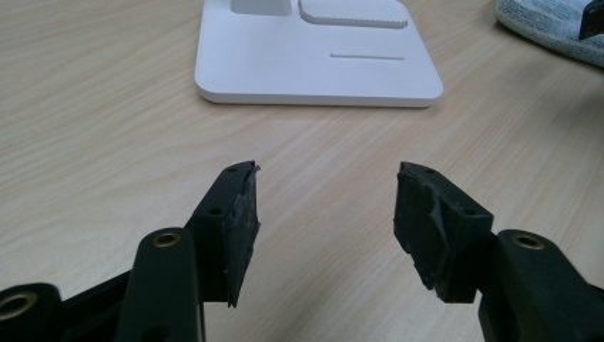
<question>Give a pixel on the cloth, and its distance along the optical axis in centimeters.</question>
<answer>(547, 24), 27.9cm</answer>
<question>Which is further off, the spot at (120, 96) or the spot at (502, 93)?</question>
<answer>the spot at (502, 93)</answer>
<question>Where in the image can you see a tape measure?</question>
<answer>no tape measure visible</answer>
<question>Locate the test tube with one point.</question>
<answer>no test tube in this image</answer>
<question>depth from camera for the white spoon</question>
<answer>white spoon not visible</answer>
